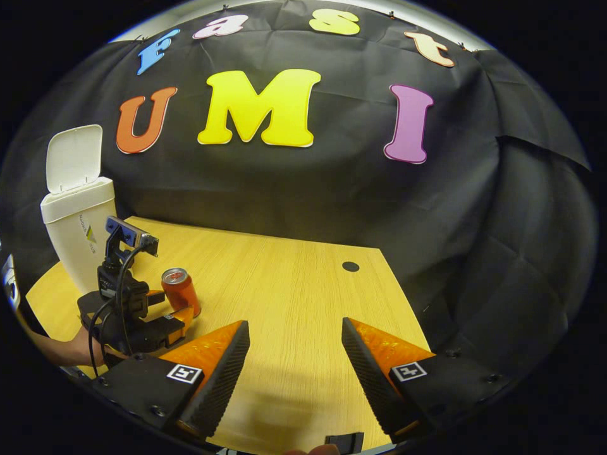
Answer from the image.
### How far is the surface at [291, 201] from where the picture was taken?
about 62 centimeters

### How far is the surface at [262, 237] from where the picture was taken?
about 71 centimeters

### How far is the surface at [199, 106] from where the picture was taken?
about 46 centimeters

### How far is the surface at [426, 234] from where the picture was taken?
about 65 centimeters

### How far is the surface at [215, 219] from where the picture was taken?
about 67 centimeters

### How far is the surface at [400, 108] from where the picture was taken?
about 44 centimeters

